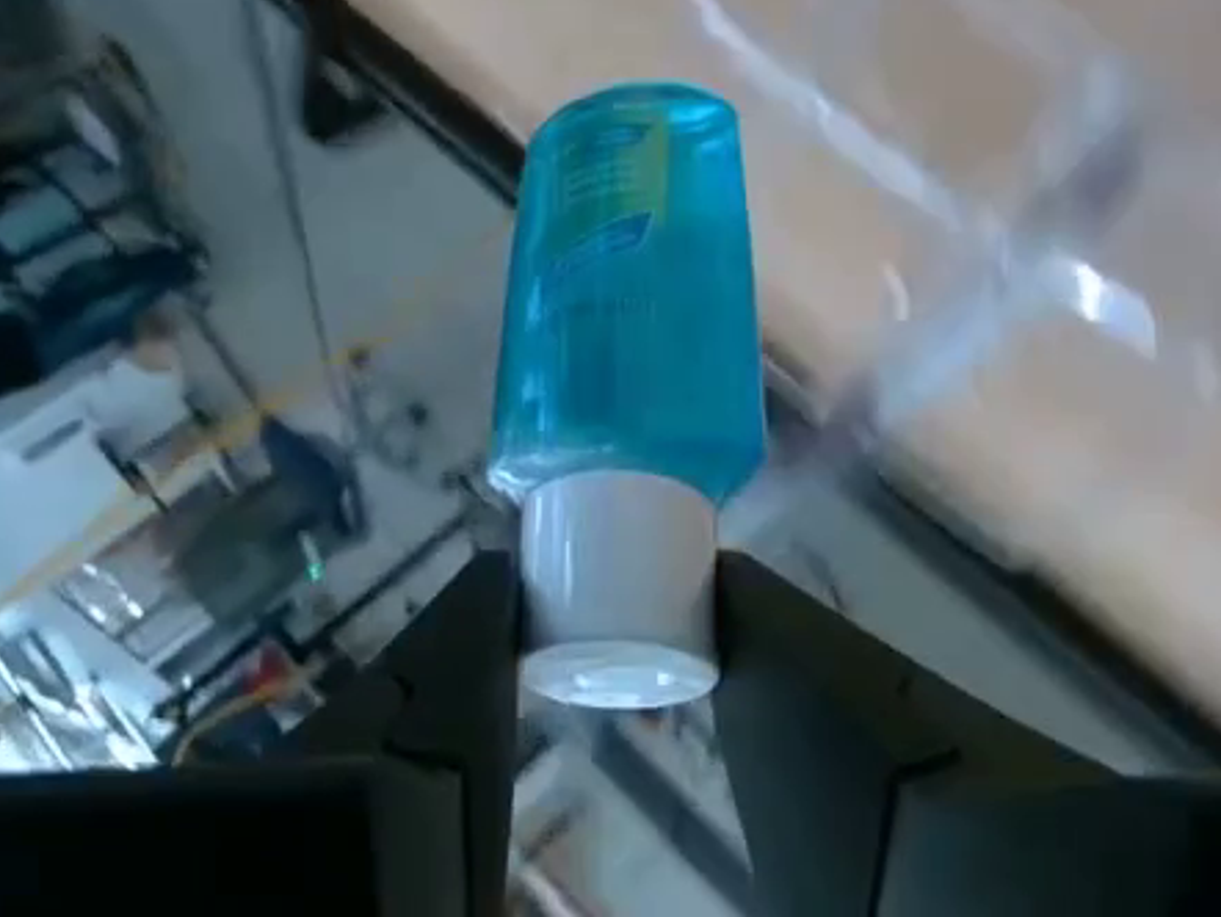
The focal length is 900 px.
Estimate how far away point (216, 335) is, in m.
3.91
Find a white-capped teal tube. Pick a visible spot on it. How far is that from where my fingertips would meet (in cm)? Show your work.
Where the fingertips would meet: at (615, 586), depth ≈ 11.0 cm
White-capped teal tube: at (631, 382), depth ≈ 10.2 cm
Ahead = object depth - fingertip depth = 10.2 - 11.0 = -0.8 cm
Right of the fingertips ≈ 0.1 cm
Down from the fingertips ≈ -2.4 cm
Total distance = √(ahead² + right² + down²) = √((-0.8)² + 0.1² + (-2.4)²) = 2.5 cm
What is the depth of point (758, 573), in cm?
9.9
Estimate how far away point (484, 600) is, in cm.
9.0
